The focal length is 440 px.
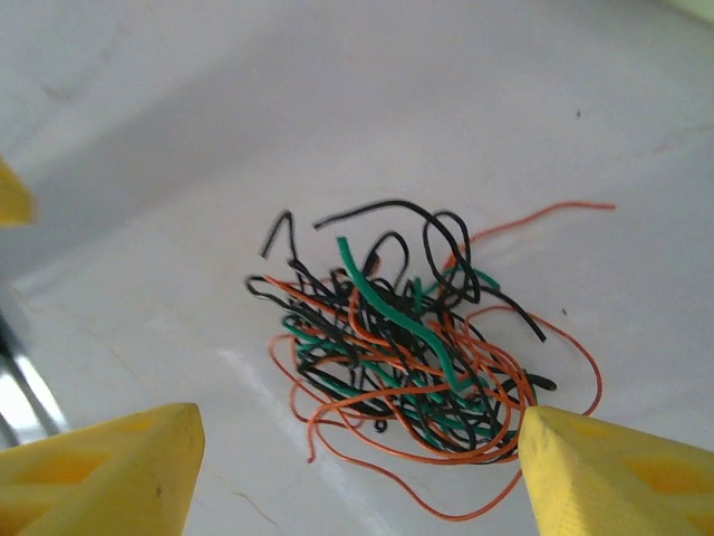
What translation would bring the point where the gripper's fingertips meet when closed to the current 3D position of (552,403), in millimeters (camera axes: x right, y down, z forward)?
(93, 31, 114)

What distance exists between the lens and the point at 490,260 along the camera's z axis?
22.8cm

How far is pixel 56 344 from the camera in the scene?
0.993 feet

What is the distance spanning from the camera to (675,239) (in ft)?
0.67

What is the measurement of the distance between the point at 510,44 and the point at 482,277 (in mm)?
134

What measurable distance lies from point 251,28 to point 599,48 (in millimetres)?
219

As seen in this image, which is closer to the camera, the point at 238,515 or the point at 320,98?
the point at 238,515

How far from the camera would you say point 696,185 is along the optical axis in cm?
20.6

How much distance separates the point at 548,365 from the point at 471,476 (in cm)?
6.6

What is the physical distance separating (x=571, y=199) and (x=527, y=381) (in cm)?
9.4

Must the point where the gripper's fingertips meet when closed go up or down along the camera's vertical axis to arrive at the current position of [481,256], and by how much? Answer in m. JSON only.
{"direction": "up", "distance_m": 0.040}

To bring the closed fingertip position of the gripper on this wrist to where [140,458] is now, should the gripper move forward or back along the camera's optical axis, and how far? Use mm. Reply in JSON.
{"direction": "back", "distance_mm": 24}

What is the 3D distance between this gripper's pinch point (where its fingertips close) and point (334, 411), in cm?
14.6

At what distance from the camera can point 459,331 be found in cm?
22.3

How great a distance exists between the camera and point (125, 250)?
11.77 inches

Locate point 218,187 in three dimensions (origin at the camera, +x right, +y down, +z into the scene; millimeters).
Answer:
(-89, -53, 285)

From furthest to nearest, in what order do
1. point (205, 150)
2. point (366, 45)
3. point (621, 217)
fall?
point (205, 150) → point (366, 45) → point (621, 217)

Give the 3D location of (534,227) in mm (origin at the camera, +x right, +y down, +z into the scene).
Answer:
(92, -21, 224)

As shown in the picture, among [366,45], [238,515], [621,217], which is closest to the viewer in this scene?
[621,217]

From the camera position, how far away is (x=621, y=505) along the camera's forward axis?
0.06 meters

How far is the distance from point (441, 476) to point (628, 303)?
12.3 cm

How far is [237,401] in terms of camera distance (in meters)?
0.26

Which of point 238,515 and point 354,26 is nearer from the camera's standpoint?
point 238,515

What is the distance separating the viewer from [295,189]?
0.881 ft

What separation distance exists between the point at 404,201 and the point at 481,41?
0.10 m

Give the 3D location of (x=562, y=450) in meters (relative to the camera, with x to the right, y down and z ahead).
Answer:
(0.036, 0.032, 0.076)

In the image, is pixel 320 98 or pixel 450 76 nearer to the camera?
pixel 450 76
